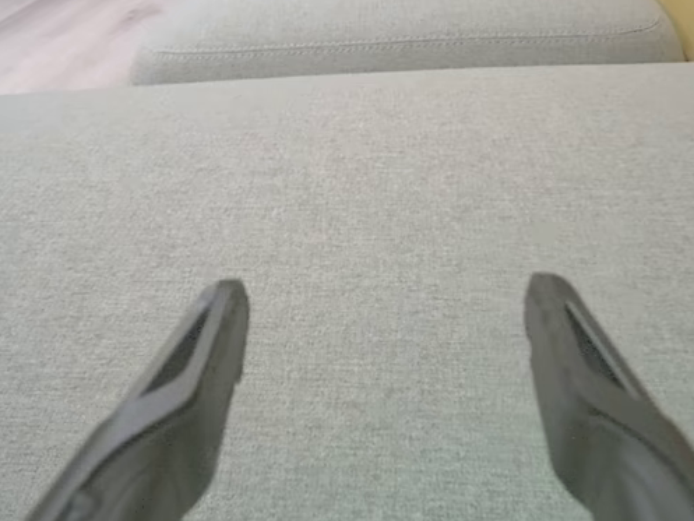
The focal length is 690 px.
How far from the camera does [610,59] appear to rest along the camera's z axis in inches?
24.92

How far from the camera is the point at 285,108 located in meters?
0.400

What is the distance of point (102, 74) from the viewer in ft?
5.431

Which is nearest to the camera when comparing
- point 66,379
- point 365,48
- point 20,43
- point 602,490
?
point 602,490

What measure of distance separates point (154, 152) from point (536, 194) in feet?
0.637

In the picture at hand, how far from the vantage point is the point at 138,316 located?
0.252m

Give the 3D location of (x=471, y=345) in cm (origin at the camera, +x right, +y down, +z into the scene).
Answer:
(4.1, 2.8, 22.6)

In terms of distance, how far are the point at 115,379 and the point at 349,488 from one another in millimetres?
89

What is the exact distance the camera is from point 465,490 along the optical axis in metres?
0.188

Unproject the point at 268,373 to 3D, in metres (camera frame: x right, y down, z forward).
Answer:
(-0.025, 0.037, 0.225)

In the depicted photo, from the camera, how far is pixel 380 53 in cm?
64.8

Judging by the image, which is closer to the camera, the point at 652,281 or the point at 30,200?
the point at 652,281

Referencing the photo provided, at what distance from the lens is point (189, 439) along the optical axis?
82 mm

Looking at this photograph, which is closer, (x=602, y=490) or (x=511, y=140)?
(x=602, y=490)

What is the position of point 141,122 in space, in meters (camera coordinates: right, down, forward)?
(-0.119, -0.081, 0.404)

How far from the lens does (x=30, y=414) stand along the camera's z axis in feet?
0.729

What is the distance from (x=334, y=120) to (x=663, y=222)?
0.595 feet

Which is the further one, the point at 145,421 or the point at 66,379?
the point at 66,379

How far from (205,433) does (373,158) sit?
0.842 feet

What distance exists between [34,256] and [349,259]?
0.132 meters

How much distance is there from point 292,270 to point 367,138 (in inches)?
4.47

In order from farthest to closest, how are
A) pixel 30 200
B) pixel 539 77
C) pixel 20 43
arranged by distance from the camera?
pixel 20 43 → pixel 539 77 → pixel 30 200

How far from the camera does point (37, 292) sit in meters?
0.269
